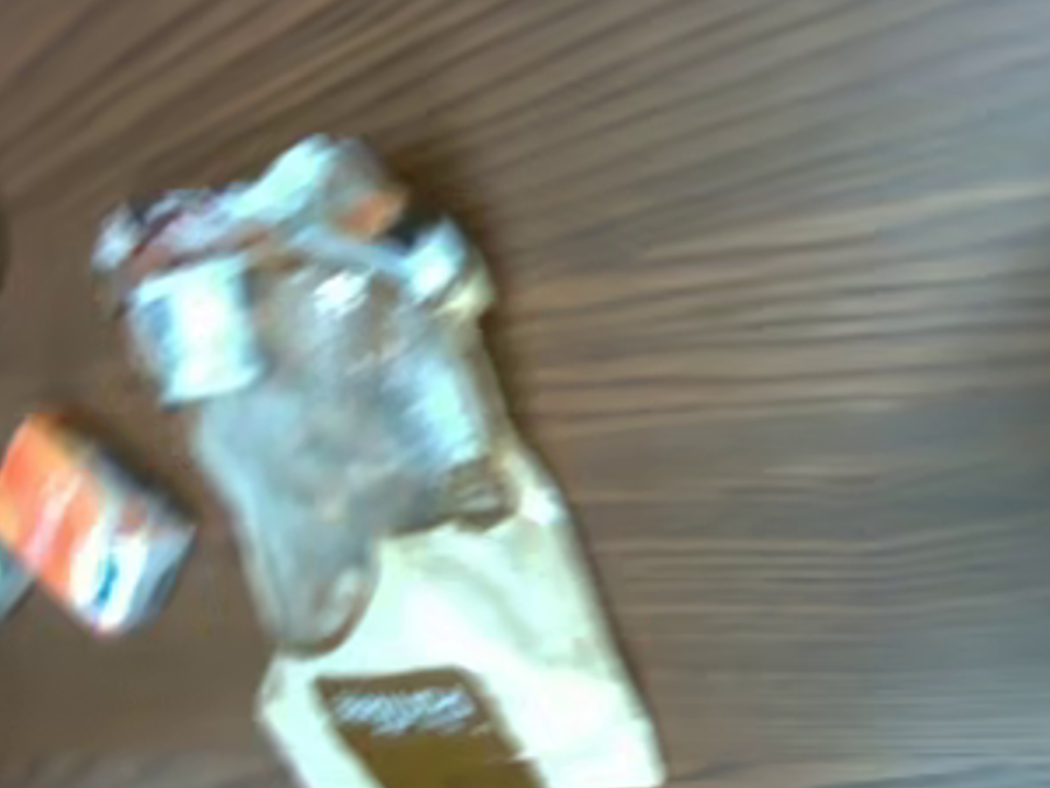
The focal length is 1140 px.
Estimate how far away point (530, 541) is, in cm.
35.4
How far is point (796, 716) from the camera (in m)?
0.350
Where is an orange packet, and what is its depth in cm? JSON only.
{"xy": [78, 520], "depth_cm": 41.2}
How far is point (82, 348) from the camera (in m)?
0.426
